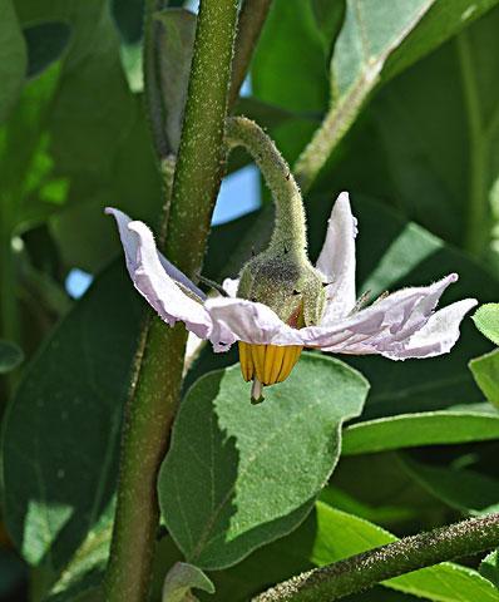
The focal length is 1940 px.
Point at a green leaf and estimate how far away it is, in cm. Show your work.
Position in the image: (252, 458)
Endpoints: (174, 538), (342, 365)
Size in the image = sqrt((342 - 174)^2 + (538 - 365)^2) = 241 px
True size: about 3.3 cm
Distance = focal length * true size / size in the image = 1940 * 3.3 / 241 = 26.6 cm
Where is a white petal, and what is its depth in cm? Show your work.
Position in the image: (380, 321)
Endpoints: (305, 344), (456, 279)
Size in the image = sqrt((456 - 305)^2 + (344 - 279)^2) = 164 px
True size: about 2.0 cm
Distance = focal length * true size / size in the image = 1940 * 2.0 / 164 = 23.7 cm
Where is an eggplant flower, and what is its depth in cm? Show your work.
Position in the image: (294, 325)
Endpoints: (136, 287), (459, 325)
Size in the image = sqrt((459 - 136)^2 + (325 - 287)^2) = 325 px
True size: about 4.0 cm
Distance = focal length * true size / size in the image = 1940 * 4.0 / 325 = 23.9 cm
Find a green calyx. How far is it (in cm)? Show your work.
Position in the image: (288, 237)
Endpoints: (253, 122), (299, 327)
Size in the image = sqrt((299 - 253)^2 + (327 - 122)^2) = 210 px
True size: about 2.7 cm
Distance = focal length * true size / size in the image = 1940 * 2.7 / 210 = 24.9 cm
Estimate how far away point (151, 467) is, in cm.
25.9
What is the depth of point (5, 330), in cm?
35.7
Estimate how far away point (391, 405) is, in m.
0.320
